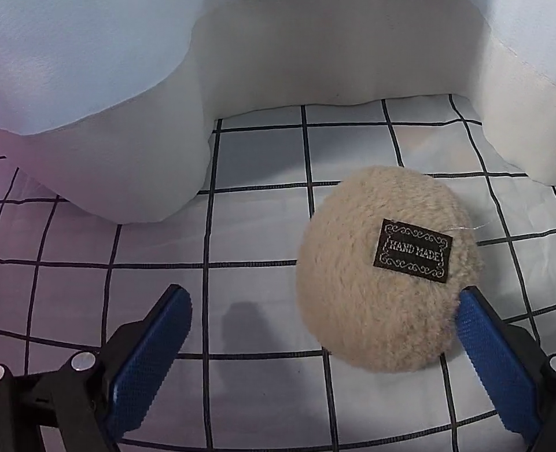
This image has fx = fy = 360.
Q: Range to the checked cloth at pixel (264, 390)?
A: about 127 millimeters
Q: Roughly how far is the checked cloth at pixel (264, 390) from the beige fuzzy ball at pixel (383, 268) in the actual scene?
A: about 67 millimeters
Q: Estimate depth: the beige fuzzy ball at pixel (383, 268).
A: about 104 millimeters
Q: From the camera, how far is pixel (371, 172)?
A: about 130 millimeters
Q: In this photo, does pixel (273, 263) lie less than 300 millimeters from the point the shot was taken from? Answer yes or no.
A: yes
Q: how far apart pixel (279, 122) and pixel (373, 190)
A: about 88 millimeters
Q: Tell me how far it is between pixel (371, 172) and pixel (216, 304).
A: about 82 millimeters
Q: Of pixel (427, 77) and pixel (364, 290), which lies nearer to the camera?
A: pixel (364, 290)
